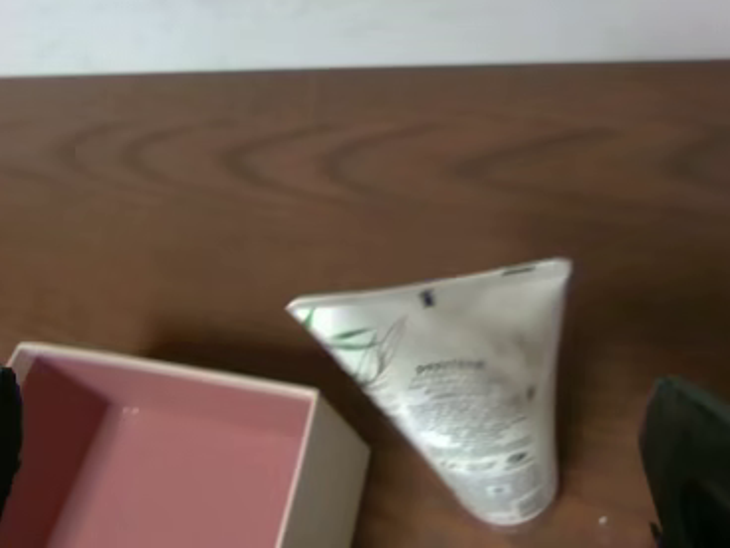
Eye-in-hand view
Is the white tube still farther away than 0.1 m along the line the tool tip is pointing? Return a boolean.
False
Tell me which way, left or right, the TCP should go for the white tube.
right
